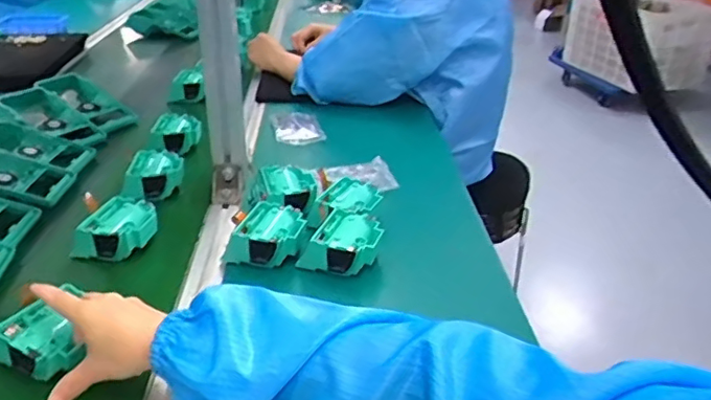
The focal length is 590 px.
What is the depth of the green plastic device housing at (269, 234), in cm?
64.2
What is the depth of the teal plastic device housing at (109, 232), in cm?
65.5
